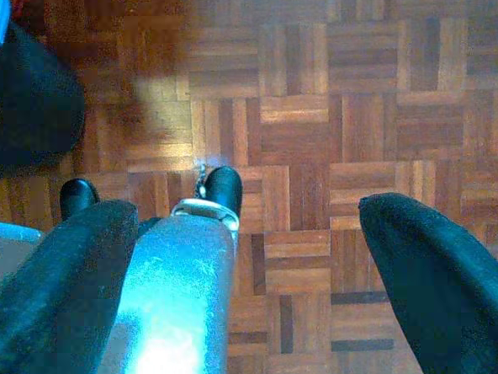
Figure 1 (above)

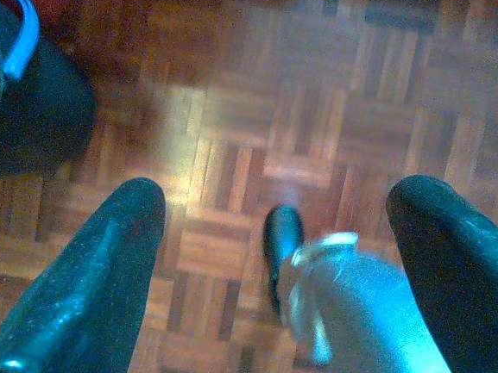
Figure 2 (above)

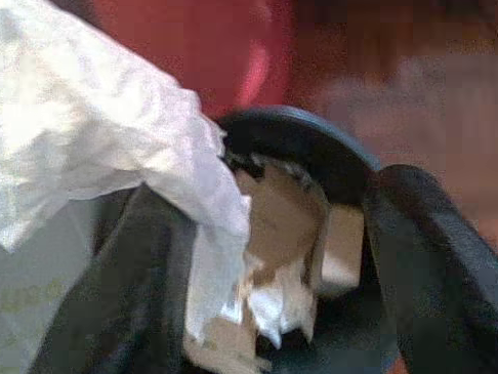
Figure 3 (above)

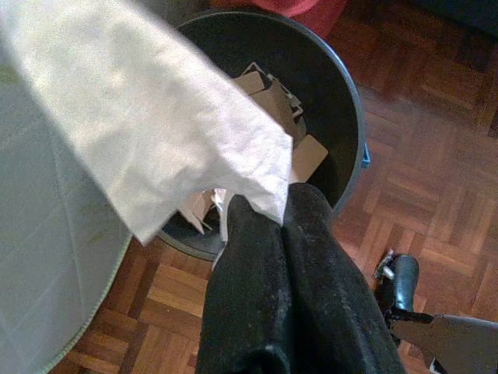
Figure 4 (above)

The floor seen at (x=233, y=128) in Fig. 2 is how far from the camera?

25.2 in.

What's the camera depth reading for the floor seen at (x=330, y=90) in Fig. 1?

24.8 in.

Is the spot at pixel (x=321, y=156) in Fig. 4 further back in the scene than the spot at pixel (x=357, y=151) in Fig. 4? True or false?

True.

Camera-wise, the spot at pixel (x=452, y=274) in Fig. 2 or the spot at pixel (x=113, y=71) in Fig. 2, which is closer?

The spot at pixel (x=452, y=274) in Fig. 2.

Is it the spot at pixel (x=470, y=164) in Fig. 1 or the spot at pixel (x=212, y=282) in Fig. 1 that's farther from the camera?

The spot at pixel (x=470, y=164) in Fig. 1.

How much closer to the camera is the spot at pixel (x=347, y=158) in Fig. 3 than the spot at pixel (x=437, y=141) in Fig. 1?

8.0 in.

